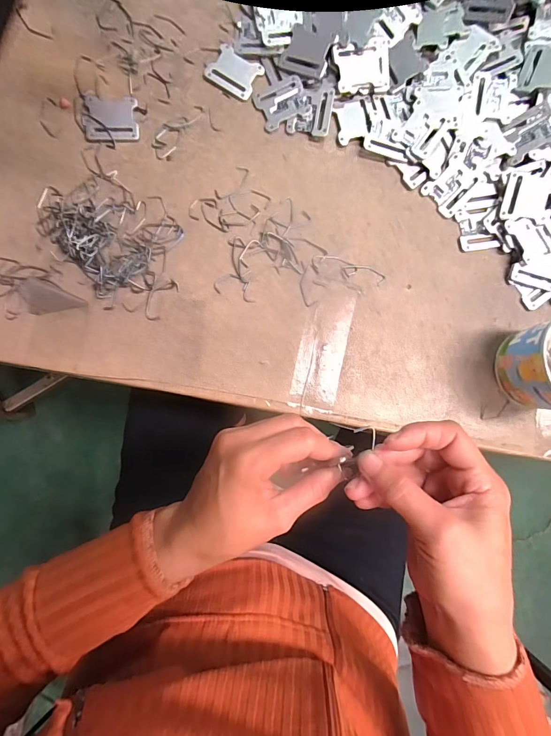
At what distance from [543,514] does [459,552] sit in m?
1.350

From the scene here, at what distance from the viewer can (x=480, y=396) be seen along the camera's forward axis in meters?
0.370

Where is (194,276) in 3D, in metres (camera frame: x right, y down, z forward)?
(-0.080, -0.089, 0.358)

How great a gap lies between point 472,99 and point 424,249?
0.534 ft

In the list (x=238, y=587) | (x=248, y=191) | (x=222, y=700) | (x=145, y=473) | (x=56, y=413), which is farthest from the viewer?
(x=56, y=413)

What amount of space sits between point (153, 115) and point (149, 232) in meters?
0.125

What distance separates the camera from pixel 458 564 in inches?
7.32

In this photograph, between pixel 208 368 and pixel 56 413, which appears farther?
pixel 56 413

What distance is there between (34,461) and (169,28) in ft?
3.574

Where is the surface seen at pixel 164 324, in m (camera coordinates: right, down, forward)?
(-0.106, -0.042, 0.351)

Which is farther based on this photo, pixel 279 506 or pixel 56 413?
pixel 56 413

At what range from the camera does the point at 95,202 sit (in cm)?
35.6

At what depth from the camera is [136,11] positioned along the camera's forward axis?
1.260 ft

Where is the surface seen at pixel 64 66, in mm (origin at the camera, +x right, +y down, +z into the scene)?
(-215, -306, 372)

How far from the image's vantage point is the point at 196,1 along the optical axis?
0.391 meters

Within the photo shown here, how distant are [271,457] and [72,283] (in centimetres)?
26.5

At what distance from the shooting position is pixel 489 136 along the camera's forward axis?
1.237 feet

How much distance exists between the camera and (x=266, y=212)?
0.369m

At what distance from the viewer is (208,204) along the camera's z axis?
14.42 inches

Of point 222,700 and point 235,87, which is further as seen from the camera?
point 235,87

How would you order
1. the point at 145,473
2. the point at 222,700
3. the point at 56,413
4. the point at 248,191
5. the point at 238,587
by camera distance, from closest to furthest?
the point at 222,700 < the point at 238,587 < the point at 248,191 < the point at 145,473 < the point at 56,413

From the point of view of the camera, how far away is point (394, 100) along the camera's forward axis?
386mm

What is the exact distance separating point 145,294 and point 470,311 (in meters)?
0.327
